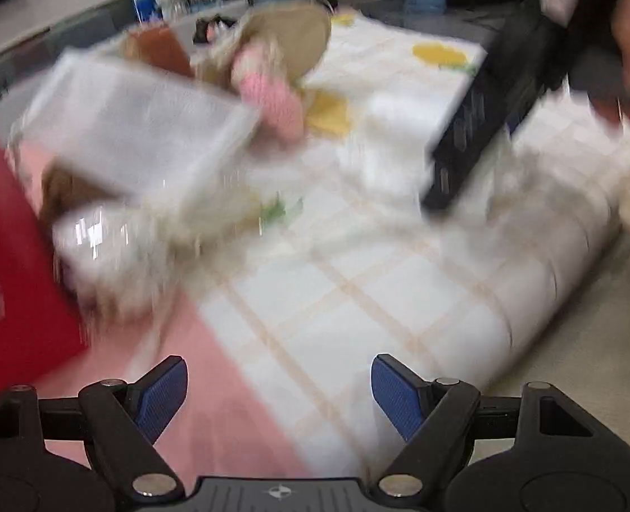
Question: Which has more distance from the camera: the spot at pixel (381, 57) or the spot at pixel (566, 248)? Reply in plain English.
Answer: The spot at pixel (381, 57) is more distant.

Question: Identify whichever of the spot at pixel (438, 271) and the spot at pixel (34, 1) lies farther from the camera. Reply in plain English.
Answer: My answer is the spot at pixel (34, 1).

Question: Quick one: depth of the spot at pixel (61, 25) (mm)? Reply in plain English.
Answer: Roughly 1340 millimetres.

Question: Report the depth value at the spot at pixel (604, 246). Use mm. Reply in plain English.
Answer: Around 239 millimetres.

Question: Please tell me the depth of the spot at pixel (488, 144) as seen from the camera. Use mm. Reply in plain English.
Answer: I'd say 182 millimetres.

Question: Could you tell me how far apart the spot at pixel (488, 144) and the spot at pixel (566, 248) really are (mm)? Reply in plain English.
Answer: Estimated: 85 millimetres.

